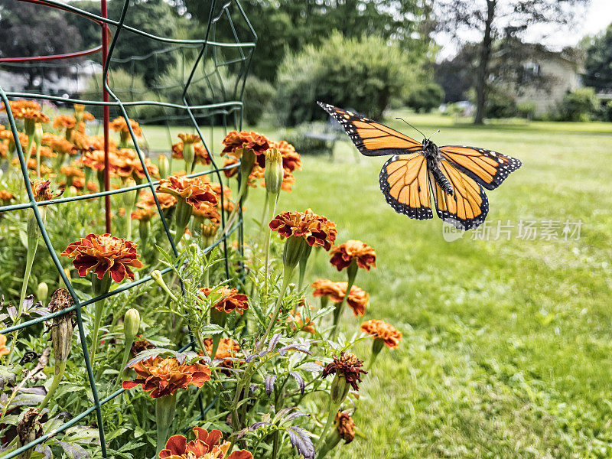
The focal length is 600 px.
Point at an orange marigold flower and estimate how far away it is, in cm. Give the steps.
Position in the image: (167, 375)
Edge pixels: (123, 382), (209, 373)
Apparent size = √((209 - 123)² + (382 - 373)²) = 86 px
True size ≈ 4.6 cm
Depth = focal length × true size / apparent size = 600 × 4.6 / 86 = 32.1 cm
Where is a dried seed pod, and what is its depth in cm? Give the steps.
Position in the image: (61, 324)
Edge pixels: (61, 288), (61, 361)
Apparent size = 361 - 288 = 73 px
True size ≈ 3.7 cm
Depth = focal length × true size / apparent size = 600 × 3.7 / 73 = 30.4 cm
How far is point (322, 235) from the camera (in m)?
0.35
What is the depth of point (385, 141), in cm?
42.7
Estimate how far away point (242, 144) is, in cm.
40.5
